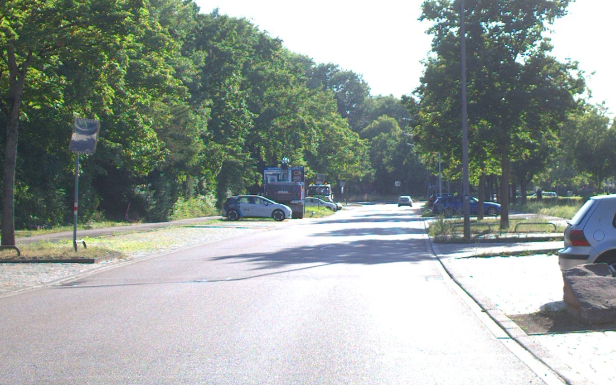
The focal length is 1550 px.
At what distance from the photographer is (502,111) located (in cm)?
5809

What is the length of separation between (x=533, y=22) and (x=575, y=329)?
135 ft

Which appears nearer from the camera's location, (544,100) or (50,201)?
(544,100)

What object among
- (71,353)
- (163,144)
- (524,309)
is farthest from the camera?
(163,144)

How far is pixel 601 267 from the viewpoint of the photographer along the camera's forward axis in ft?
68.5

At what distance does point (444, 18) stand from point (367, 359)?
4663 cm

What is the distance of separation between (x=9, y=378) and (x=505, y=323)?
7.51 m

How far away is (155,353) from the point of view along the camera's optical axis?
1526 cm

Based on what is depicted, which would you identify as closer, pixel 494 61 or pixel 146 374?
pixel 146 374

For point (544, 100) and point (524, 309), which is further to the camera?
point (544, 100)

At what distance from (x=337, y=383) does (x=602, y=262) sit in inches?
349

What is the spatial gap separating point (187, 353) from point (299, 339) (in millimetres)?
1799

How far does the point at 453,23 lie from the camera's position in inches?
2374

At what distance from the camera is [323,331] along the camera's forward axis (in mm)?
17814

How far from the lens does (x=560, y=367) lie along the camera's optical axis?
14090 millimetres

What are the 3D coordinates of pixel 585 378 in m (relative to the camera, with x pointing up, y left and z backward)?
(-1.59, -2.39, -13.30)

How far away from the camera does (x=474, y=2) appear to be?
58.7 metres

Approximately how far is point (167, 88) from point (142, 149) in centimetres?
429

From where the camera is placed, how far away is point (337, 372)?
1362 centimetres

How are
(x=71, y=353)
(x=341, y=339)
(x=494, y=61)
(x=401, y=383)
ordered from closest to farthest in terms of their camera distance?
(x=401, y=383) < (x=71, y=353) < (x=341, y=339) < (x=494, y=61)

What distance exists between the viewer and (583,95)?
58414 millimetres

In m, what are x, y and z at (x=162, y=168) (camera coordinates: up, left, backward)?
(1.14, 7.07, -75.37)

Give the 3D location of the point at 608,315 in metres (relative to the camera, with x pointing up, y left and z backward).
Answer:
(-1.34, -3.30, -17.02)
